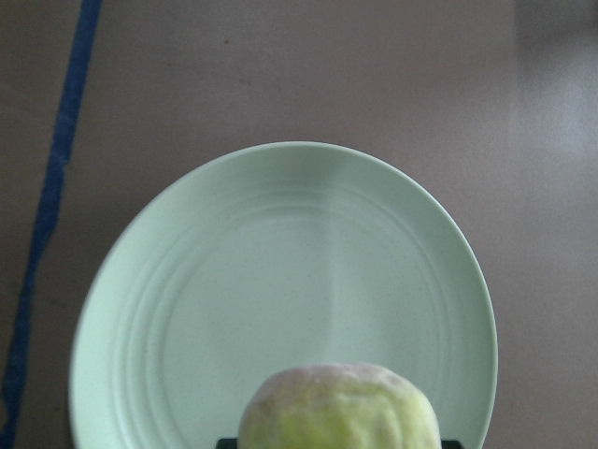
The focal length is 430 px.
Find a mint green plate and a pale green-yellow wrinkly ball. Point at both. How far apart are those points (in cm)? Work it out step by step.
Mint green plate: at (280, 272), depth ≈ 24.7 cm
Pale green-yellow wrinkly ball: at (336, 408), depth ≈ 16.6 cm
Difference across the image ≈ 5.0 cm
Depth difference = 24.7 - 16.6 = 8.1 cm
Distance = √(difference across the image² + depth difference²) = √(5.0² + 8.1²) = 9.5 cm
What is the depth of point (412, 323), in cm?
26.6
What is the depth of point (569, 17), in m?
0.356
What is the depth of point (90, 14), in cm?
23.9
